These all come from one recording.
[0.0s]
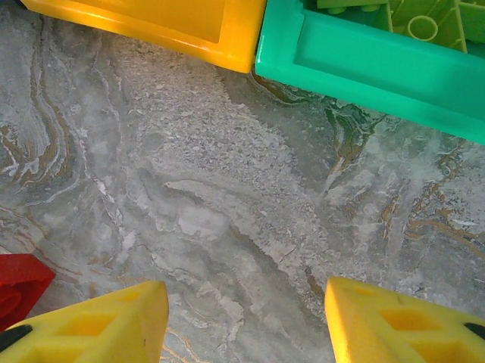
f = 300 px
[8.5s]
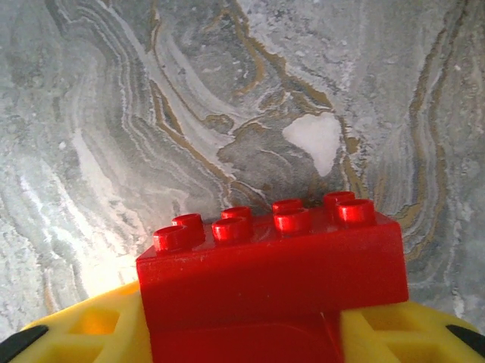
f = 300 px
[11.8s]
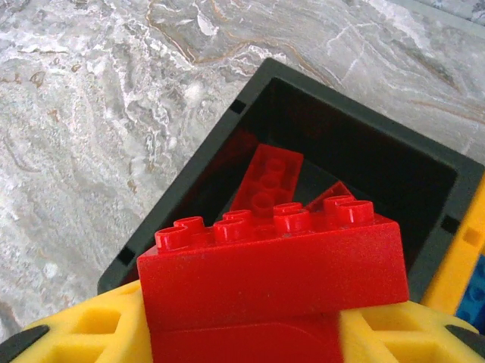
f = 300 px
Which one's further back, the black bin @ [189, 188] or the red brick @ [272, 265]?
black bin

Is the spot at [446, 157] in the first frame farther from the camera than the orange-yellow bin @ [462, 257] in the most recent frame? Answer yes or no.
yes

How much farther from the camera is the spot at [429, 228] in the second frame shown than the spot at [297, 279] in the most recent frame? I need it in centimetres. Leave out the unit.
3.5

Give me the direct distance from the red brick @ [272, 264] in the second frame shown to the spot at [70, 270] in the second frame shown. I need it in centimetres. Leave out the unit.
8.0

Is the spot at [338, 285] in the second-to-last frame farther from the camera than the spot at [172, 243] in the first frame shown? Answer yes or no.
no

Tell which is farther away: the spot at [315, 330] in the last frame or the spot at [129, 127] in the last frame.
spot at [129, 127] in the last frame

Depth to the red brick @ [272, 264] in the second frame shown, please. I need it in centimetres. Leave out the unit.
6.9

